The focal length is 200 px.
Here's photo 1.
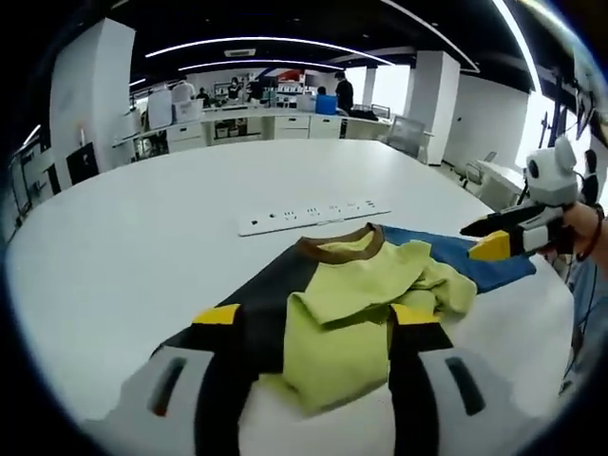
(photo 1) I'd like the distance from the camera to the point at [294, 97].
4.690 m

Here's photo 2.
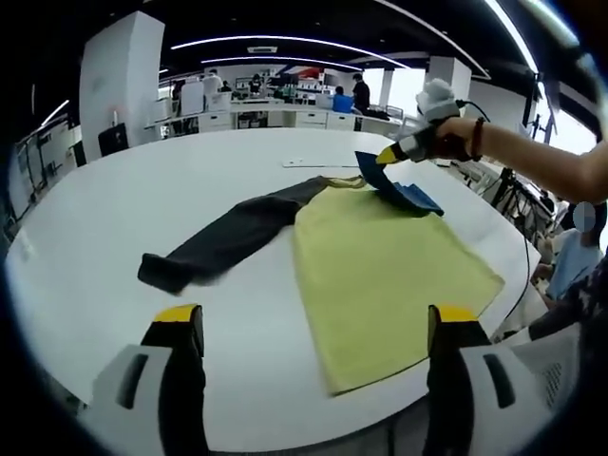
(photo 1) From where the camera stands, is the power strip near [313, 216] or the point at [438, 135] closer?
The power strip near [313, 216]

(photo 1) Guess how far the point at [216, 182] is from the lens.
0.437 m

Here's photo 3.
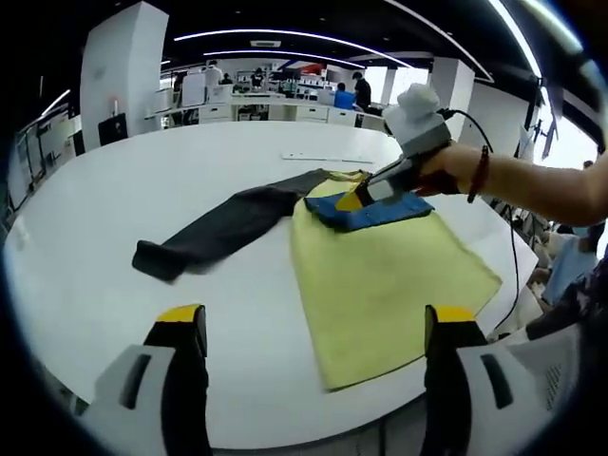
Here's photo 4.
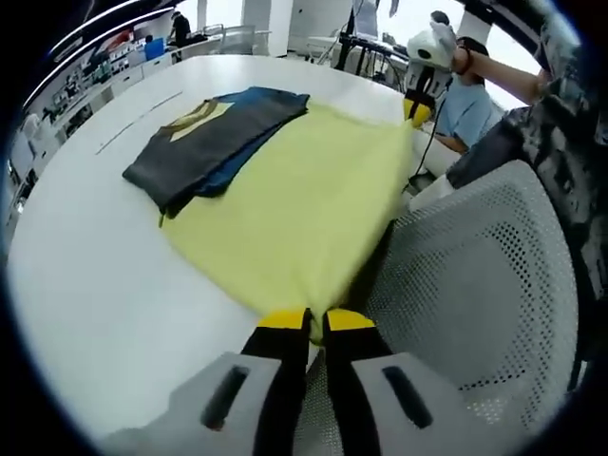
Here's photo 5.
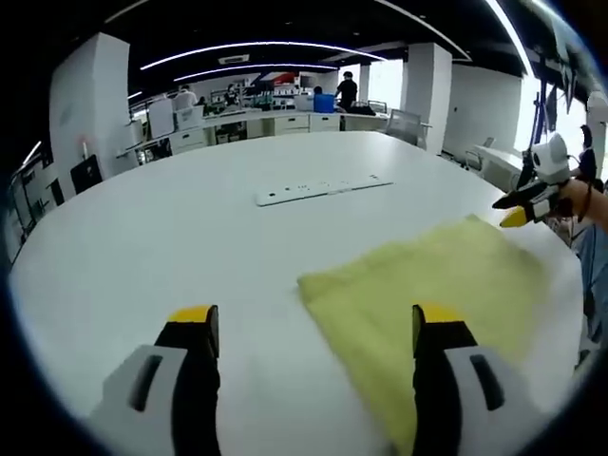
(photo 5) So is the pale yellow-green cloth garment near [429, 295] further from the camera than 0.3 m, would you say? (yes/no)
No

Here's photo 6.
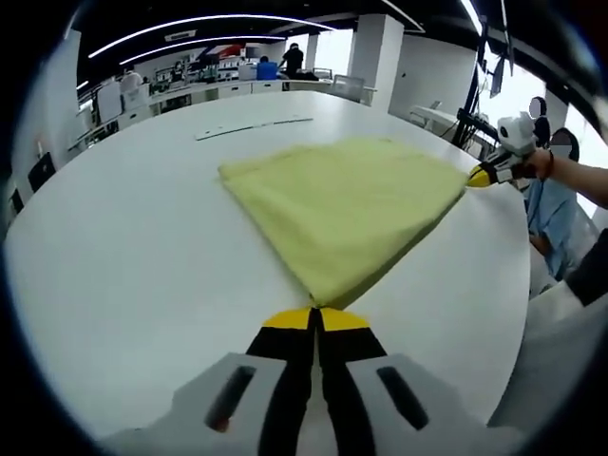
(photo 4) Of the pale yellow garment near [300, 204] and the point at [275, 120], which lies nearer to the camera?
The pale yellow garment near [300, 204]

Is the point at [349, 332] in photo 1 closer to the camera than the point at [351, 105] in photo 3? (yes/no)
Yes

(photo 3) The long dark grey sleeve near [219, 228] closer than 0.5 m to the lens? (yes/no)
Yes

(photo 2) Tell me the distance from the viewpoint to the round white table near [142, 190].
0.403 m

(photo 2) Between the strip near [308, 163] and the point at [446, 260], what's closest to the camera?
The point at [446, 260]

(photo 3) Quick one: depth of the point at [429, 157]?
0.188 m

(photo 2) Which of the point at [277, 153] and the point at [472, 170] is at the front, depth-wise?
The point at [277, 153]

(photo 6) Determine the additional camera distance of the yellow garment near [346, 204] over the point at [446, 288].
0.063 m

